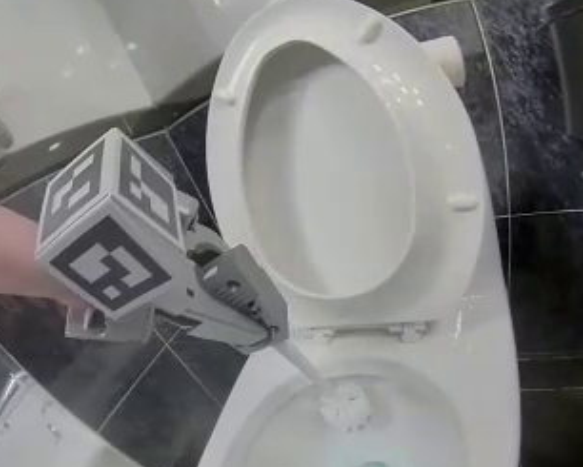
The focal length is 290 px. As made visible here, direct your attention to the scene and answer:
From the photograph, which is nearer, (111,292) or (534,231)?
(111,292)

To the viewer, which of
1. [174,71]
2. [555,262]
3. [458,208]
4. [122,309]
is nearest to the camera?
[122,309]

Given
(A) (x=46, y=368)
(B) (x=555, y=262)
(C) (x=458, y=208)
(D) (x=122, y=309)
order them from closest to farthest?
(D) (x=122, y=309) → (C) (x=458, y=208) → (A) (x=46, y=368) → (B) (x=555, y=262)

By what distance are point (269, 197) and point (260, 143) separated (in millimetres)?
73

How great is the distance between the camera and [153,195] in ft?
0.564

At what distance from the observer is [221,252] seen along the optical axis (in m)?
0.276

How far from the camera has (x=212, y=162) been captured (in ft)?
1.396

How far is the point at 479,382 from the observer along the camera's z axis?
0.263 meters

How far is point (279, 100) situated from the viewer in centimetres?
39.0

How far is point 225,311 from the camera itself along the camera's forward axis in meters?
0.228

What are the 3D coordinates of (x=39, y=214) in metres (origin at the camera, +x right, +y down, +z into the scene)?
(-0.423, -0.062, 0.416)

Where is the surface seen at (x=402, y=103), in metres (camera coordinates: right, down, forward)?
(0.112, -0.139, 0.296)

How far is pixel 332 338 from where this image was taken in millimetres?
424

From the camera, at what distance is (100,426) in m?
0.381

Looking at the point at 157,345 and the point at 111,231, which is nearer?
the point at 111,231

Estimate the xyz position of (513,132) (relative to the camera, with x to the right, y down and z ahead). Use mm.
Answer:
(391, -208, 464)

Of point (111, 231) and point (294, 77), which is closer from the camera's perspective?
point (111, 231)

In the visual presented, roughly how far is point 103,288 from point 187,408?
1.804ft

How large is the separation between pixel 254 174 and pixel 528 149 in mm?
490

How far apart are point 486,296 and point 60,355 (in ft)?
2.295

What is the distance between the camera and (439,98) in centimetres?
28.7

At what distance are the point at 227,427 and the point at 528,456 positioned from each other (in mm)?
661

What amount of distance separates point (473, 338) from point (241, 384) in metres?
0.358
